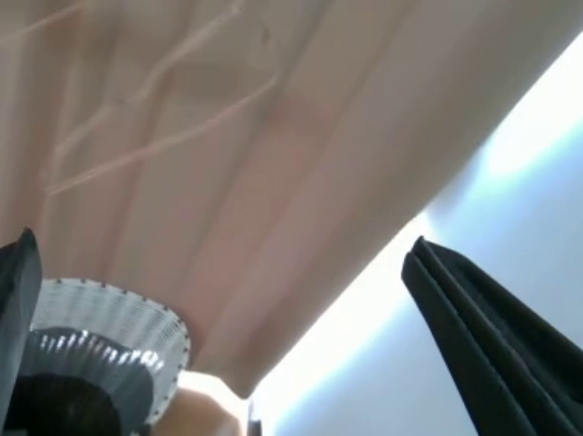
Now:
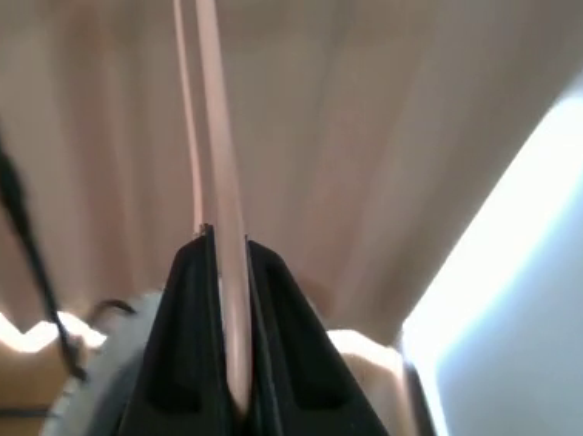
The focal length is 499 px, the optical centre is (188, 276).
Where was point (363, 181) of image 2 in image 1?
[256, 242]
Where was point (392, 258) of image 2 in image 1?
[264, 318]
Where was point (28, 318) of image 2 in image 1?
out of view
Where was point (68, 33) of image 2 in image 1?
[48, 31]
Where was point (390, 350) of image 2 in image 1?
[245, 403]
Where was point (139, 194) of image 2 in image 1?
[62, 193]
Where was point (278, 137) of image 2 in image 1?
[197, 182]
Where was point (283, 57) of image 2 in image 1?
[219, 117]
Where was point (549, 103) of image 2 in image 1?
[406, 223]
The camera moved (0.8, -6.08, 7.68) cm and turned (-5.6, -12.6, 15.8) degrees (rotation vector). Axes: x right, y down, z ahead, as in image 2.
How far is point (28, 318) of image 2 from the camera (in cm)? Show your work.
In image 1: out of view, so can't triangulate
Estimated depth ≈ 116.5 cm
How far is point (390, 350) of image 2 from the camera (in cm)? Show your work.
In image 1: (245, 403)
Lens distortion: small
With the camera's turn undone = (245, 403) rotated by (5.6, 12.6, -15.8) degrees = (385, 322)
Disparity in y = 322 - 350 = -28 px
Pixels from centre = 322 - 276 = 46 px
Depth = (focal length * move down - pixels from centre * move ahead) / disparity = (499 * (-6.08) - 46 * 7.68) / (-28) = (-3033.92 - 353.28) / (-28) = -3387.2 / (-28) = 121.0 cm
